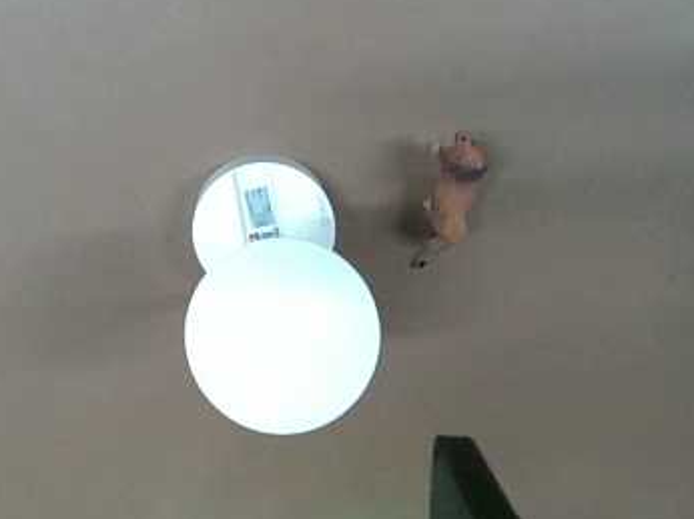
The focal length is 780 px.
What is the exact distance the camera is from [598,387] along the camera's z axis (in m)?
0.763

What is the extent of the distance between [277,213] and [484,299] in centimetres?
20.9

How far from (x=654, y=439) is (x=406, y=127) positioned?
39.0 cm

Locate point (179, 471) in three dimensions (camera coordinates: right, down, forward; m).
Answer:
(-0.158, 0.198, 0.734)

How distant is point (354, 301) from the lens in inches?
18.71

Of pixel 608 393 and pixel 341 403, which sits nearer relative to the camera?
pixel 341 403

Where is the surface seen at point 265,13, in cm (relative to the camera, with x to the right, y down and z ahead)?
(-6.6, -20.0, 61.2)

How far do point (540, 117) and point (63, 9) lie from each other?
1.332 feet

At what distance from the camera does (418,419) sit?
0.750 metres

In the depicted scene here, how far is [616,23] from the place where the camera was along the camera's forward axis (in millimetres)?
655

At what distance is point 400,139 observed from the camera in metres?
0.662

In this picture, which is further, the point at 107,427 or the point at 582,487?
the point at 582,487

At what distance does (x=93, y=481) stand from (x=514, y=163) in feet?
1.580

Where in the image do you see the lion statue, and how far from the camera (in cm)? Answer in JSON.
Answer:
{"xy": [458, 197], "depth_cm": 62.6}

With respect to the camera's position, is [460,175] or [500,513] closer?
[500,513]

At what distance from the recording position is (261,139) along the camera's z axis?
645 mm

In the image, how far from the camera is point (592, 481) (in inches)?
31.31

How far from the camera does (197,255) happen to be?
63.3 centimetres
